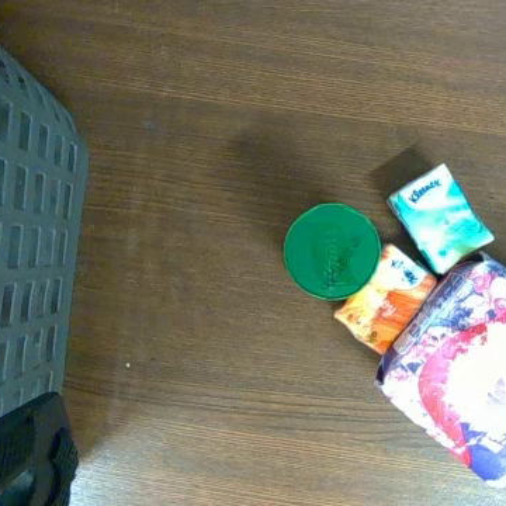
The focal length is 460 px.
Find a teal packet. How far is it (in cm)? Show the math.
Pixel: (432, 210)
Endpoints: (414, 181), (465, 256)
Size in the image = √((465 − 414)² + (256 − 181)²) = 91 px
Physical size ≈ 7.1 cm
Depth = focal length × physical size ÷ size in the image = 460 × 7.1 ÷ 91 = 35.9 cm
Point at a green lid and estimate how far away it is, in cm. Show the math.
Pixel: (332, 243)
Endpoints: (292, 225), (370, 277)
Size in the image = √((370 − 292)² + (277 − 225)²) = 94 px
Physical size ≈ 6.4 cm
Depth = focal length × physical size ÷ size in the image = 460 × 6.4 ÷ 94 = 31.3 cm
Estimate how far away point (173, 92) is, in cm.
40.1
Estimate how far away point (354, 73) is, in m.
0.396
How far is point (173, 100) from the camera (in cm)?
40.0
